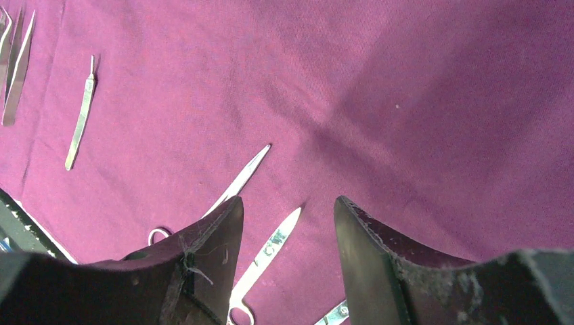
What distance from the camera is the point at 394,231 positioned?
0.095 meters

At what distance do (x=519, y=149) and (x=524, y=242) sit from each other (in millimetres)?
50

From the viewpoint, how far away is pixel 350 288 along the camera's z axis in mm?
110

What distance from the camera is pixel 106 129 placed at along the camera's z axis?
0.259m

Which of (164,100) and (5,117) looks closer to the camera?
(164,100)

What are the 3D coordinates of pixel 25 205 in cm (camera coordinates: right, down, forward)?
(-31.1, 4.7, 34.0)

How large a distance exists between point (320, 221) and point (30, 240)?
0.380 metres

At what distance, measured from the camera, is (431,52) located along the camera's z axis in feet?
0.499

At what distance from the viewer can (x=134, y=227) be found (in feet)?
0.900

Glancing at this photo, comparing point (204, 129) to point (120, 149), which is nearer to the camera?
point (204, 129)

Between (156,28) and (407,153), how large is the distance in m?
0.196

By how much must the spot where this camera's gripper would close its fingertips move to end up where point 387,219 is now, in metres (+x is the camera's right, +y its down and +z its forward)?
(0.061, 0.015, 0.031)

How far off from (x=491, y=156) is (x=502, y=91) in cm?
3.3

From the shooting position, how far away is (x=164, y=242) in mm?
88

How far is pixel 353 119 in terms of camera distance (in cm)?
17.5

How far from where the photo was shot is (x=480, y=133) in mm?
152

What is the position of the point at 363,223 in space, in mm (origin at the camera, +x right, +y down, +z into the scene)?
(26, 20, 102)

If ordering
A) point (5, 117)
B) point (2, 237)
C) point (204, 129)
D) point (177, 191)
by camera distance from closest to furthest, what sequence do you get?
point (204, 129) → point (177, 191) → point (5, 117) → point (2, 237)

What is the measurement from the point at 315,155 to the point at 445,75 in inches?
3.36

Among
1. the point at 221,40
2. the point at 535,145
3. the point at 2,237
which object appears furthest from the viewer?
the point at 2,237

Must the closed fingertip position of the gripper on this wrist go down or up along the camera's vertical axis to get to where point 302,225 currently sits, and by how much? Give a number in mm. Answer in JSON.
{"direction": "down", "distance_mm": 23}

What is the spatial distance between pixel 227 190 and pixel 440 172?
146 millimetres

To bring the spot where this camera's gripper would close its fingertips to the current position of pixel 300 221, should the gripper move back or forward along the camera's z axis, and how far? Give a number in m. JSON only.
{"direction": "forward", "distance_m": 0.055}

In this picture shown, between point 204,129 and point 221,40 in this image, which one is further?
point 204,129

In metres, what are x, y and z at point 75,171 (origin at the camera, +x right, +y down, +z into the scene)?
(-0.215, 0.006, 0.290)

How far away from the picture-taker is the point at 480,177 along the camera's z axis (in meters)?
0.156

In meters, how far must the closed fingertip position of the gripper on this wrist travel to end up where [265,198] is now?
0.064
